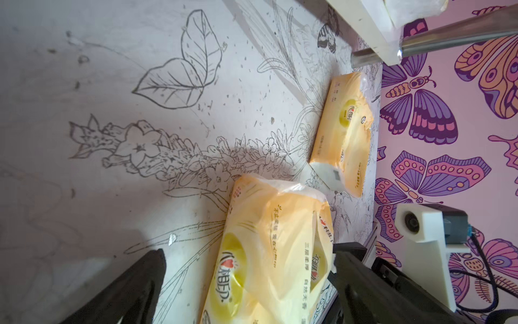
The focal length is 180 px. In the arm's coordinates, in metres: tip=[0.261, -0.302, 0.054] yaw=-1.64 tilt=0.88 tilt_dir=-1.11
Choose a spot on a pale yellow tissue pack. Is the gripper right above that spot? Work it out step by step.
Pale yellow tissue pack: pixel (274, 260)
Spot straight below the gripper: (233, 251)
Error right in the image: about 0.015 m
Error up in the image: about -0.005 m
Image right, in the arm's axes = (cos(yaw), sin(yaw)) = (cos(-1.64), sin(-1.64)) = (-0.069, -0.998)
Image up, in the arm's axes = (-sin(yaw), cos(yaw)) = (0.998, -0.069)
Move = error right * image right + error up * image up = 0.015 * (-0.069, -0.998) + (-0.005) * (0.998, -0.069) = (-0.006, -0.015) m
Goal = tip + move = (0.261, -0.302) + (-0.006, -0.015) = (0.255, -0.317) m
Length of the move = sqrt((-0.006)^2 + (-0.015)^2) = 0.016 m
Lined up (within 0.02 m)? 0.016 < 0.02, so yes
